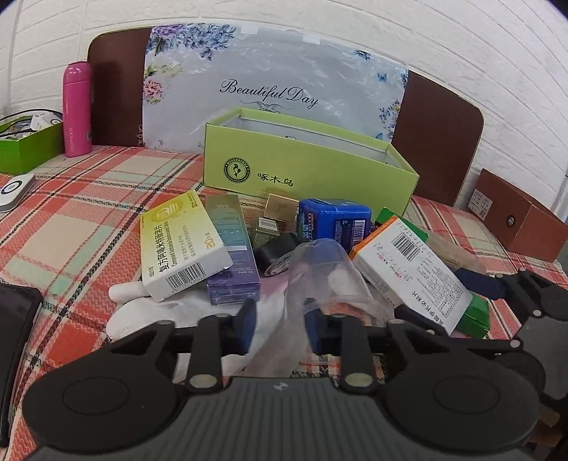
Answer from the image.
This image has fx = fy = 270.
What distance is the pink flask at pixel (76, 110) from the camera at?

35 cm

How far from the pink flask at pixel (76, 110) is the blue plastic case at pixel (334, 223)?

51 cm

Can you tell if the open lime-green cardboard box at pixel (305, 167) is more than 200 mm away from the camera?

Yes

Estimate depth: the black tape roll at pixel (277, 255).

22 cm

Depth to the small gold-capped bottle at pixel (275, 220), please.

26 cm

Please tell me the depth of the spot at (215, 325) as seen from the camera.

9 cm

